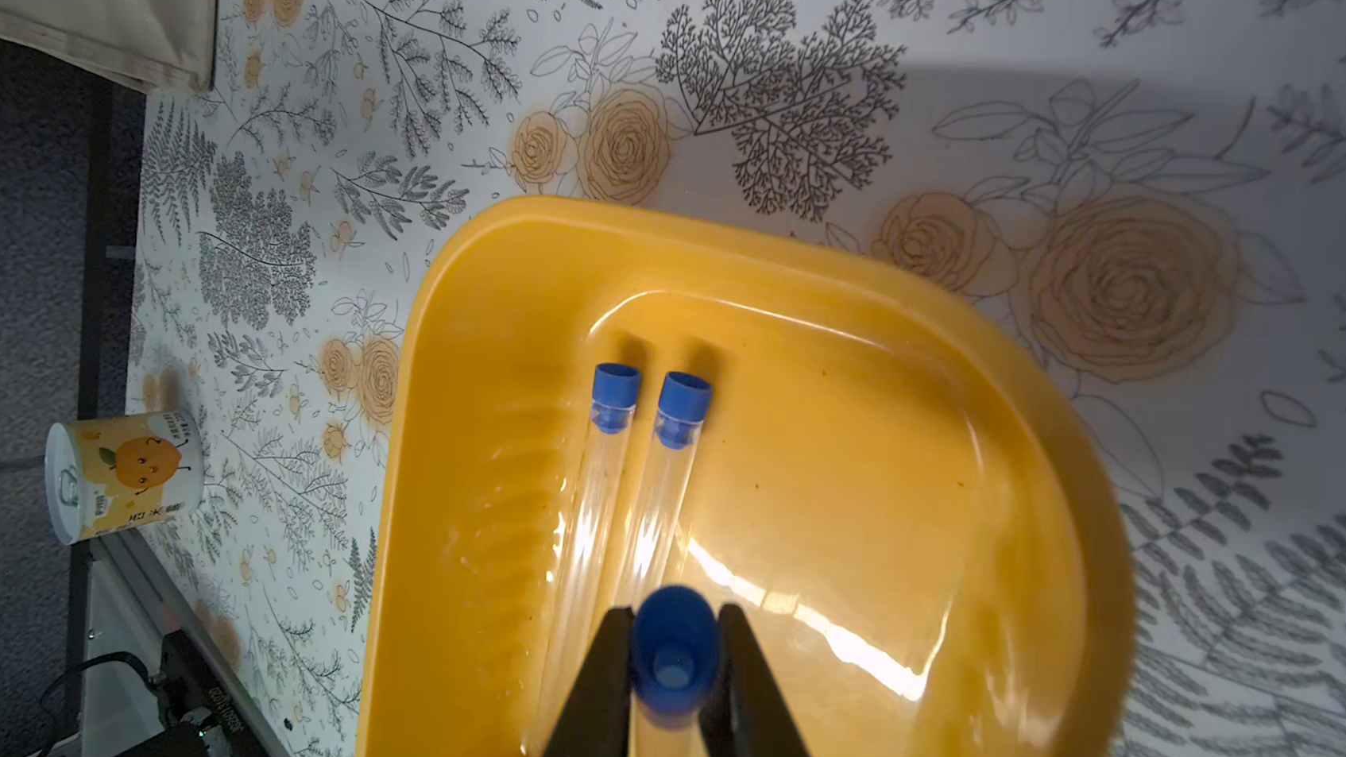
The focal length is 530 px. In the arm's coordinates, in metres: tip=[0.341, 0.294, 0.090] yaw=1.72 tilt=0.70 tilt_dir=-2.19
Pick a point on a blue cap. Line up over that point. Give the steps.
Blue cap: at (677, 637)
Going straight down, the gripper lands at: (669, 636)
Offset right in the picture ≈ 0.006 m
Offset up in the picture ≈ 0.004 m
Picture right, in the arm's axes = (cos(yaw), sin(yaw)) = (cos(1.72), sin(1.72)) = (-0.149, 0.989)
Picture up, in the arm's axes = (-sin(yaw), cos(yaw)) = (-0.989, -0.149)
Move = offset right * picture right + offset up * picture up = 0.006 * (-0.149, 0.989) + 0.004 * (-0.989, -0.149) = (-0.005, 0.005) m
Goal = tip + move = (0.341, 0.294) + (-0.005, 0.005) = (0.336, 0.299) m
Length of the move = sqrt((-0.005)^2 + 0.005^2) = 0.007 m
Lined up before the move (within 0.02 m)? 0.007 < 0.02, so yes
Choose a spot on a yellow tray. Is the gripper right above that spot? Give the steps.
Yellow tray: at (899, 515)
Going straight down, the gripper lands at: (669, 636)
Offset right in the picture ≈ 0.028 m
Offset up in the picture ≈ 0.005 m
Picture right, in the arm's axes = (cos(yaw), sin(yaw)) = (cos(1.72), sin(1.72)) = (-0.149, 0.989)
Picture up, in the arm's axes = (-sin(yaw), cos(yaw)) = (-0.989, -0.149)
Move = offset right * picture right + offset up * picture up = 0.028 * (-0.149, 0.989) + 0.005 * (-0.989, -0.149) = (-0.009, 0.027) m
Goal = tip + move = (0.341, 0.294) + (-0.009, 0.027) = (0.332, 0.321) m
Length of the move = sqrt((-0.009)^2 + 0.027^2) = 0.028 m
Lined up (within 0.02 m)? 0.028 >= 0.02, so no
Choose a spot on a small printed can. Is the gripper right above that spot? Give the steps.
Small printed can: at (121, 465)
Going straight down, the gripper lands at: (669, 636)
Offset right in the picture ≈ -0.436 m
Offset up in the picture ≈ -0.033 m, after correcting for the viewing angle (in raw pixels, the point is above the landing spot)
Picture right, in the arm's axes = (cos(yaw), sin(yaw)) = (cos(1.72), sin(1.72)) = (-0.149, 0.989)
Picture up, in the arm's axes = (-sin(yaw), cos(yaw)) = (-0.989, -0.149)
Move = offset right * picture right + offset up * picture up = -0.436 * (-0.149, 0.989) + (-0.033) * (-0.989, -0.149) = (0.098, -0.426) m
Goal = tip + move = (0.341, 0.294) + (0.098, -0.426) = (0.439, -0.132) m
Length of the move = sqrt(0.098^2 + (-0.426)^2) = 0.437 m
Lined up (within 0.02 m)? 0.437 >= 0.02, so no
